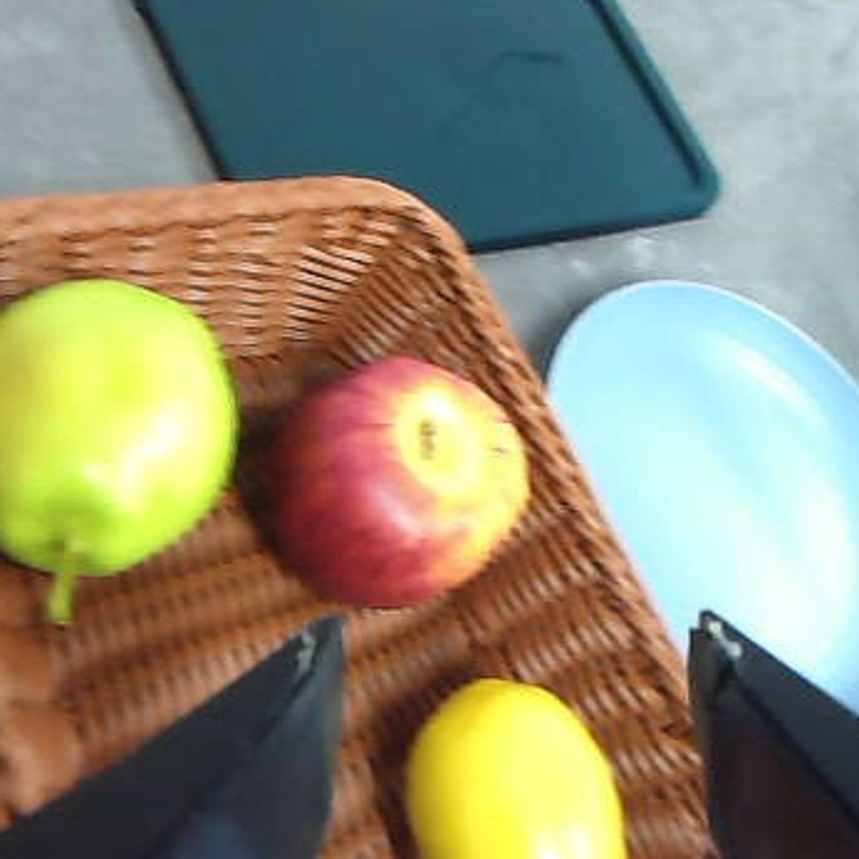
From the fingertips, how far forward (along the gripper axis) is the plate located at (756, 483)? (Unit: cm) 34.2 centimeters
How distant is the lemon located at (513, 805) from the gripper fingertips? (Unit: cm) 18.2 centimeters
Let me know if the black tray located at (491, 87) or the basket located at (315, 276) is nearer to the fingertips. the basket
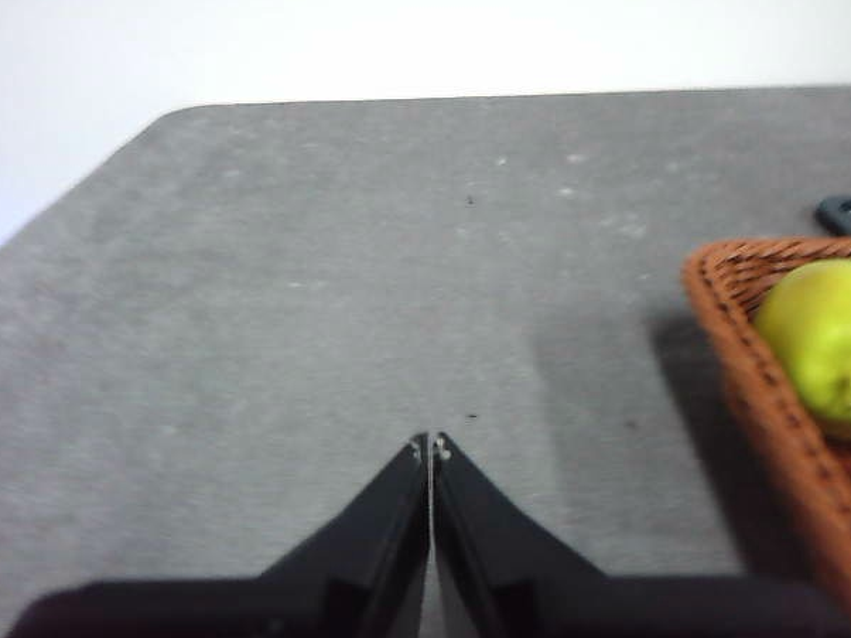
From the fingertips, how far forward (along the gripper axis) is the basket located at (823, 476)? (Unit: cm) 4.7 centimeters
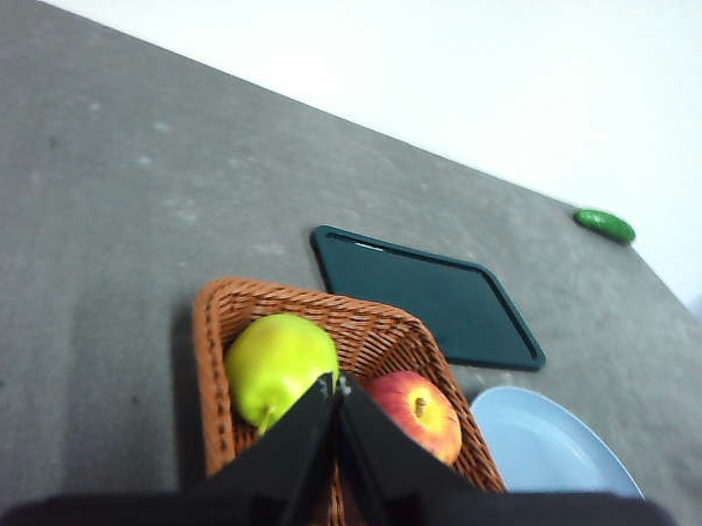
From the fingertips, how far forward (along the gripper axis) is the basket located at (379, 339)? (Unit: cm) 26.7 centimeters
